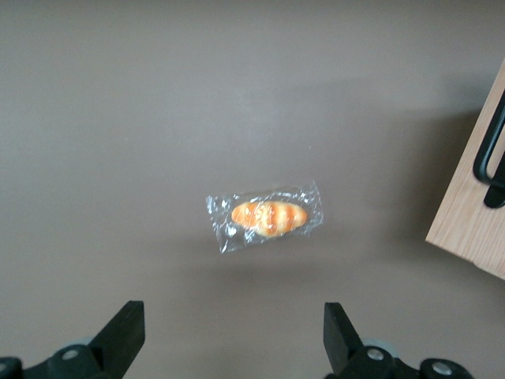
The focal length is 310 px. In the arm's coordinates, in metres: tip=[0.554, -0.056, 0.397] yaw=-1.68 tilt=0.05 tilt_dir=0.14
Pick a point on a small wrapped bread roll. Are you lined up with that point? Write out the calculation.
Small wrapped bread roll: at (269, 217)
Where the gripper would land: (249, 197)
Gap right in the image ~ 0.034 m
Gap up in the image ~ -0.033 m
Image right, in the arm's axes = (cos(yaw), sin(yaw)) = (cos(-1.68), sin(-1.68)) = (-0.109, -0.994)
Image up, in the arm's axes = (-sin(yaw), cos(yaw)) = (0.994, -0.109)
Move = gap right * image right + gap up * image up = 0.034 * (-0.109, -0.994) + (-0.033) * (0.994, -0.109) = (-0.037, -0.030) m
Target = tip + move = (0.554, -0.056) + (-0.037, -0.030) = (0.517, -0.086) m
Distance to move = sqrt((-0.037)**2 + (-0.030)**2) = 0.048 m
Lined up (within 0.02 m)? 0.048 >= 0.02, so no
